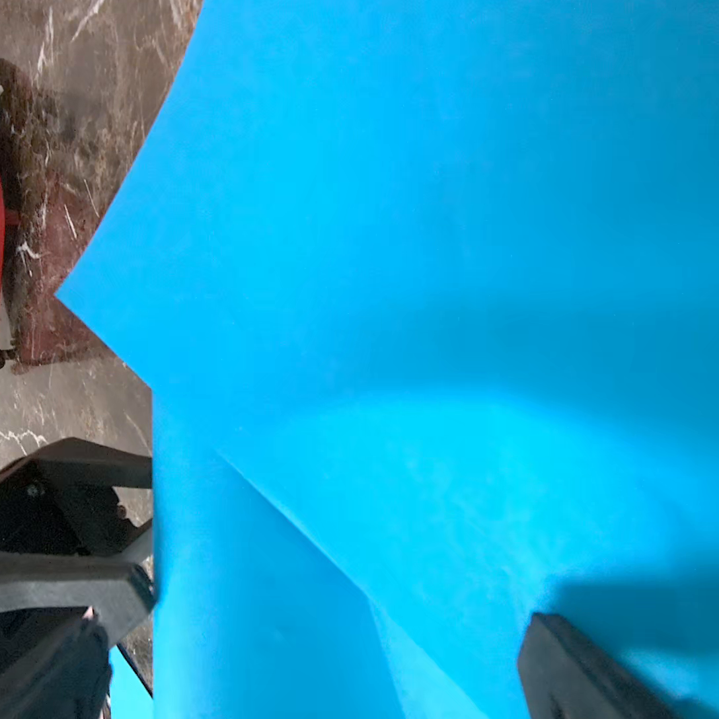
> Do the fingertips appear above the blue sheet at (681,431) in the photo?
no
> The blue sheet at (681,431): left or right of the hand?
right
